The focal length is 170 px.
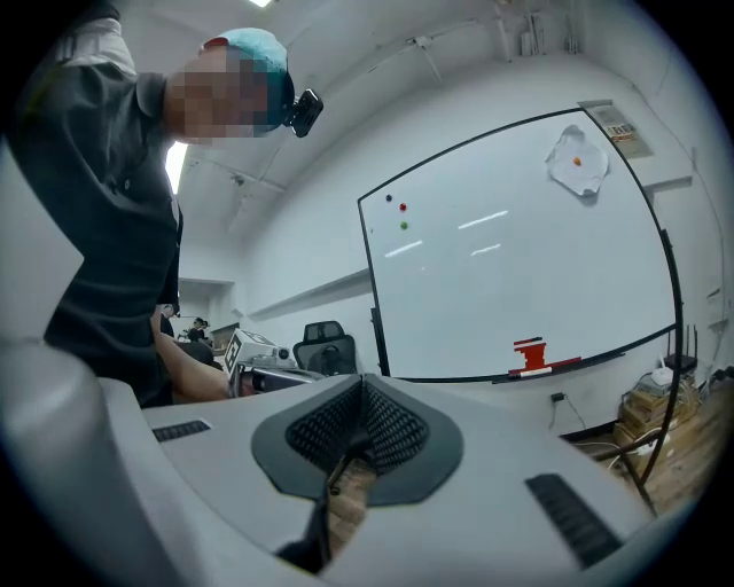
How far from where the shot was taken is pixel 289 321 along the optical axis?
217.5cm

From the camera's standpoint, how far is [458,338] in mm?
565

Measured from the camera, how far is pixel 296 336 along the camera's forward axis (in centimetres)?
208.0

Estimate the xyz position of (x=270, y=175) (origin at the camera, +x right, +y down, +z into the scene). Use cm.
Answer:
(-135.1, -162.1, 197.3)

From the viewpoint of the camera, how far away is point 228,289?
3303 millimetres

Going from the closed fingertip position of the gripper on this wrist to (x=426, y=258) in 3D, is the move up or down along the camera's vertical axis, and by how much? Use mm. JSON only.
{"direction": "up", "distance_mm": 184}

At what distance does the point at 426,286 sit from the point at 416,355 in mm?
280

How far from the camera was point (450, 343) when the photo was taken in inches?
22.90

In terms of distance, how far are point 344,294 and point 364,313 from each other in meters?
0.287

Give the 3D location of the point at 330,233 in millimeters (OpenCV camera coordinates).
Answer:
(-357, -581, 1646)

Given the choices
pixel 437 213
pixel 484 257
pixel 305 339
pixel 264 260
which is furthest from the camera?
pixel 264 260

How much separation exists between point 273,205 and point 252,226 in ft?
2.927

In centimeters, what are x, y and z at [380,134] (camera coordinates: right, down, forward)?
(12.7, -152.4, 133.8)

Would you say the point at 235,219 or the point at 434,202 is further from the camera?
the point at 235,219

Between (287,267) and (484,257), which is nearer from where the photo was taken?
(484,257)

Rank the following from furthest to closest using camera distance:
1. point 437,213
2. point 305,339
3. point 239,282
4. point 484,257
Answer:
point 239,282
point 305,339
point 437,213
point 484,257

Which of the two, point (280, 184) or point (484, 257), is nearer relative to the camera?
point (484, 257)

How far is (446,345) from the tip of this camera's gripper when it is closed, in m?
0.584

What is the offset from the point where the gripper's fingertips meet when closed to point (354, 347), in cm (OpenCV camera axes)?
(-10.1, 45.1, 140.9)

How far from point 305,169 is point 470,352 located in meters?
2.689

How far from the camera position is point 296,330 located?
81.75 inches

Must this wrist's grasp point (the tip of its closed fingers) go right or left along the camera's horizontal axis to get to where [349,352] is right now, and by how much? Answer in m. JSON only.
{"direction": "left", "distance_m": 0.143}

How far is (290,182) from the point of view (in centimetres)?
220.1

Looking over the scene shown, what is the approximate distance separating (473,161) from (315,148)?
203.0cm

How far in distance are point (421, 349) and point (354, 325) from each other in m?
0.955

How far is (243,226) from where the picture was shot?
115.49 inches

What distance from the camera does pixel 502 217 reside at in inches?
18.80
